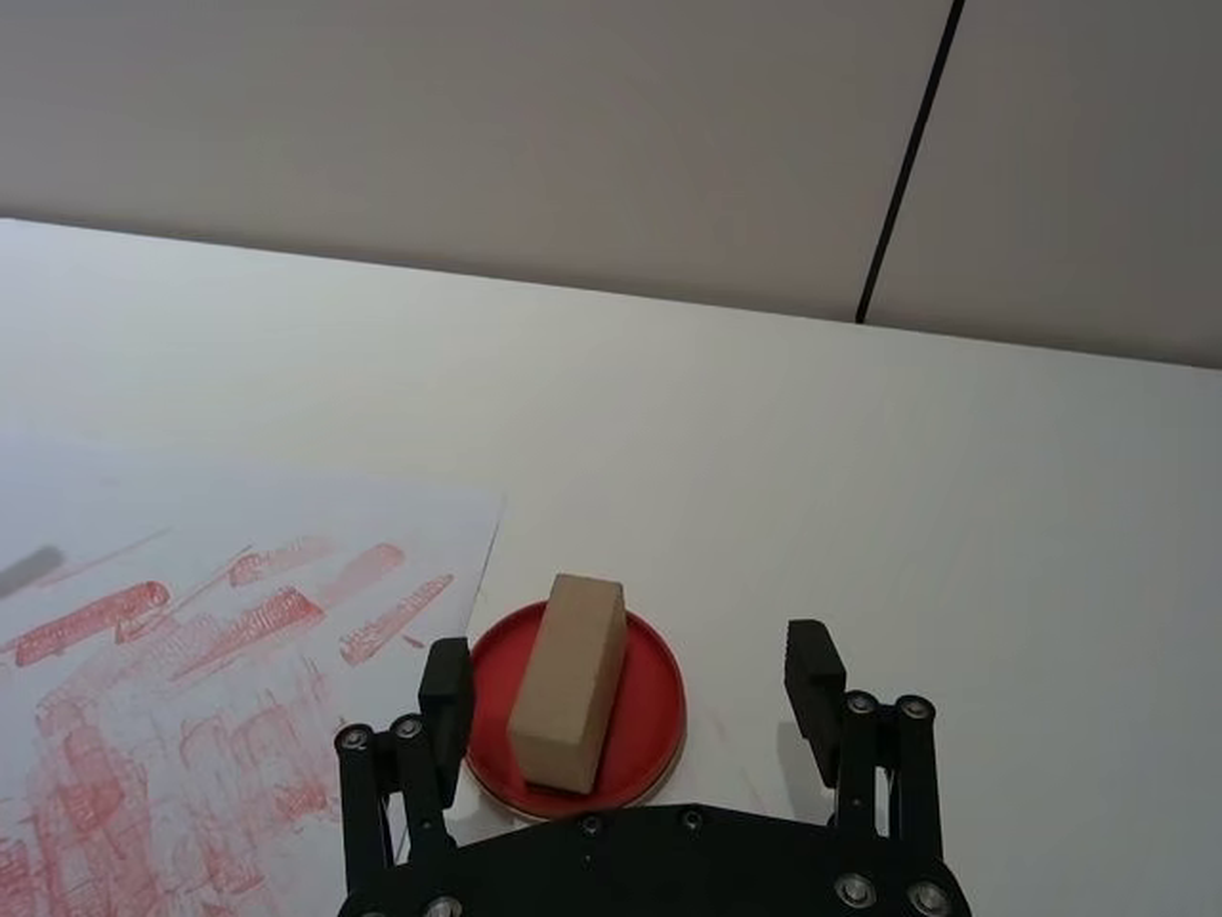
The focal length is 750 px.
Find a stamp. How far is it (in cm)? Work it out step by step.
Position in the image: (569, 675)
Edges: (542, 786), (595, 579)
Size in pixels = sqrt((595 - 542)^2 + (786 - 579)^2) = 214 px
Real size ≈ 5.5 cm
Distance = focal length * real size / size in pixels = 750 * 5.5 / 214 = 19.3 cm
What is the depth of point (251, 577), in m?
0.25
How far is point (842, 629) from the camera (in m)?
0.25
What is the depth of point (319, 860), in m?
0.19
